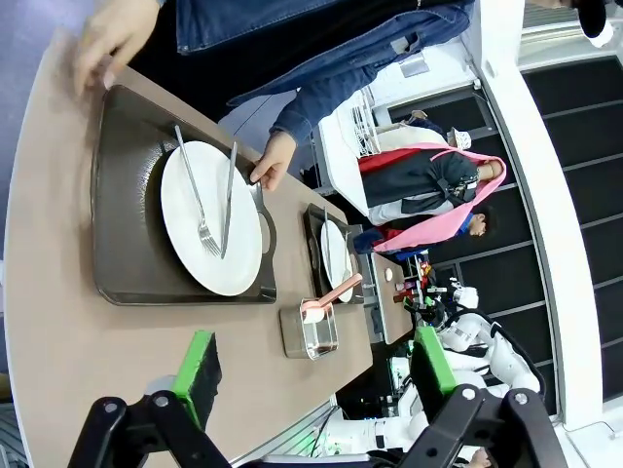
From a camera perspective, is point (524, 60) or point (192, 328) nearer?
point (192, 328)

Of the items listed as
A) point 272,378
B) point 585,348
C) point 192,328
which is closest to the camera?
point 192,328

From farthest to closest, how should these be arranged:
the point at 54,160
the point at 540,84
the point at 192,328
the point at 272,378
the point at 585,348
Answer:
the point at 540,84 > the point at 585,348 > the point at 272,378 > the point at 192,328 > the point at 54,160

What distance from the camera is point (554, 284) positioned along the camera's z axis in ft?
11.266

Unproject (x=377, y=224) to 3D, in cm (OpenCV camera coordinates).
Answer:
(43.7, -9.6, 230.0)

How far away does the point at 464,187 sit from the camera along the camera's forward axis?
1963mm

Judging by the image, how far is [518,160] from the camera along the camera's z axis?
3.843 m

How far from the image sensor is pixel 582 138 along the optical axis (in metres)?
3.402

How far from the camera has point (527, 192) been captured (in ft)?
12.431

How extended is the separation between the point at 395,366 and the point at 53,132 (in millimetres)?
2184

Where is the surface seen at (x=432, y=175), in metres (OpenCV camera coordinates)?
(0.726, -0.377, 2.002)

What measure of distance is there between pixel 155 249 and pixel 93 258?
4.27 inches

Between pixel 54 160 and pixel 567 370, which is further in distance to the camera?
pixel 567 370

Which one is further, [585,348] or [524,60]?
[524,60]

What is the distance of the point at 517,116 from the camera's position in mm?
3869

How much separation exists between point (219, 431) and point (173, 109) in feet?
1.677

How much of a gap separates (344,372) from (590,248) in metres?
3.957

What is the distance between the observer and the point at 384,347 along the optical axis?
6.721ft

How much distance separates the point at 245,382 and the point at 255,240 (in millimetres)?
256

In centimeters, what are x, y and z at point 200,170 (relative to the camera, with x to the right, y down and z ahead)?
(-18.6, -11.6, 56.9)

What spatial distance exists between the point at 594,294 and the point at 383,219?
3108 millimetres

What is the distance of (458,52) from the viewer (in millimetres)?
4441

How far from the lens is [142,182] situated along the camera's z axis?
443mm
